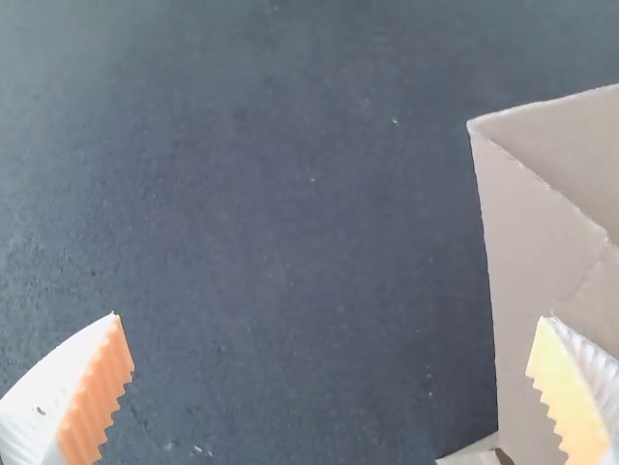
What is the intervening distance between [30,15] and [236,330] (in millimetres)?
431

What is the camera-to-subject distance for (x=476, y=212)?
32.8 cm

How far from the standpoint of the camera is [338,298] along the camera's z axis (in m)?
0.301

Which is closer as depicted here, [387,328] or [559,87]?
[387,328]

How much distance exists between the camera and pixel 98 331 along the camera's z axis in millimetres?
117

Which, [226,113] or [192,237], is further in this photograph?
[226,113]

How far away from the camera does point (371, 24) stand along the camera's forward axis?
0.410 meters

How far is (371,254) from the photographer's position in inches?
12.35

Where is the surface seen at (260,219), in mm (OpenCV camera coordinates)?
(-44, -14, 323)

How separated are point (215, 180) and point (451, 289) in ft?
0.532

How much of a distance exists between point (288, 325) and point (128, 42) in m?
0.289

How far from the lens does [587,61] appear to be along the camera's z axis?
0.403 metres

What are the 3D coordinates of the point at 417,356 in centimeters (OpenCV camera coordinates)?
(4.6, 6.2, 28.6)

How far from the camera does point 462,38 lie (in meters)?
0.405

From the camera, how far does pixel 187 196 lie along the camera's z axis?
0.330 metres

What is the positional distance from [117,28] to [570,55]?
408mm

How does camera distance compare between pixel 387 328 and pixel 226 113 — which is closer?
pixel 387 328

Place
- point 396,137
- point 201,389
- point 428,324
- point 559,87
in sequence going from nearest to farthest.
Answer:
1. point 201,389
2. point 428,324
3. point 396,137
4. point 559,87

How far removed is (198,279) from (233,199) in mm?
57

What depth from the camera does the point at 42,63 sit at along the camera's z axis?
0.396m

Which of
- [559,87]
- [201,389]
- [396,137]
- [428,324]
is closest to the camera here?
[201,389]

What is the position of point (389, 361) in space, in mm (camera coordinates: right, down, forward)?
(30, 65, 284)

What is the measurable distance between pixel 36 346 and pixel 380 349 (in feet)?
0.697
